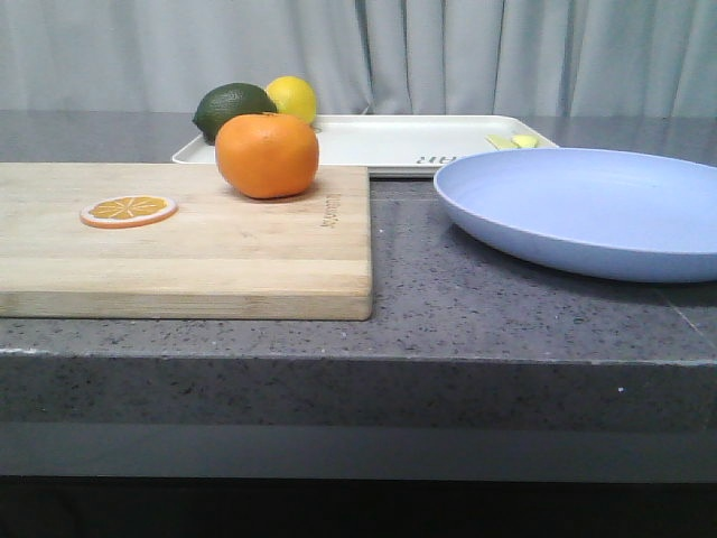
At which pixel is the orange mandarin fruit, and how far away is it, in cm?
(257, 155), 36.7 cm
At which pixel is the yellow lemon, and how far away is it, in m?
(290, 95), 0.644 m
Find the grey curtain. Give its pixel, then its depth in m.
(355, 57), 0.794 m
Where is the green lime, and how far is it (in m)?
(223, 102), 0.588 m
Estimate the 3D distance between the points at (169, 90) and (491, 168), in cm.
58.3
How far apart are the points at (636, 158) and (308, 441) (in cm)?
35.2
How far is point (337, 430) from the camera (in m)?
0.29
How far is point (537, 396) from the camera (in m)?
0.25
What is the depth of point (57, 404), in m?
0.26
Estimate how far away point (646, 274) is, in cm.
27.9
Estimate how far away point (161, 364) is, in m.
0.25
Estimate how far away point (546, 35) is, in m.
0.81
